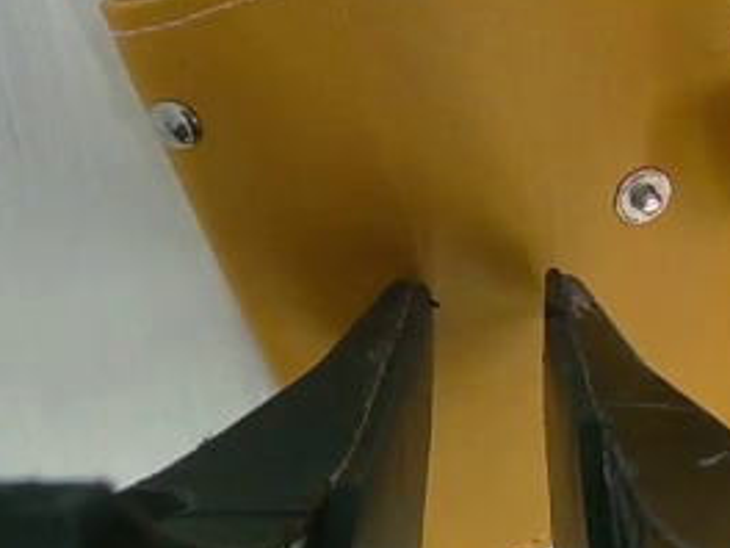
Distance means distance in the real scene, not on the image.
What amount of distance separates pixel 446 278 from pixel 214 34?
47mm

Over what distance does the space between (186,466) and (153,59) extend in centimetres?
6.0

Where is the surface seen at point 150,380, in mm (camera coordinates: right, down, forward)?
(-29, 14, 157)

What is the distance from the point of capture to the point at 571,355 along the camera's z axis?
111mm

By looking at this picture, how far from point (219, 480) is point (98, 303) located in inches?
2.85

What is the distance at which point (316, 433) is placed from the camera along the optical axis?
0.093 metres

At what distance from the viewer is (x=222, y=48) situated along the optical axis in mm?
129

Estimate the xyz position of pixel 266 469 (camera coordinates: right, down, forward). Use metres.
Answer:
(-0.007, 0.015, 0.085)

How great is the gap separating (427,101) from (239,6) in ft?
0.087

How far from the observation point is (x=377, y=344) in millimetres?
115

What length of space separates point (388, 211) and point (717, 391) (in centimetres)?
6.3

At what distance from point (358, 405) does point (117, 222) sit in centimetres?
5.9

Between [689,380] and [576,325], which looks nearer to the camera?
[576,325]

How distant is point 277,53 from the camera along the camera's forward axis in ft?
0.427

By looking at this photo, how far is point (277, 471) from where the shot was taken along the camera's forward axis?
84 millimetres

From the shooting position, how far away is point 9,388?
0.492 feet

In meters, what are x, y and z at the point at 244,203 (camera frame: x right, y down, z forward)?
(-0.015, -0.009, 0.140)

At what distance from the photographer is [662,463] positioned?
3.27 inches

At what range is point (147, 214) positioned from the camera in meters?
0.146
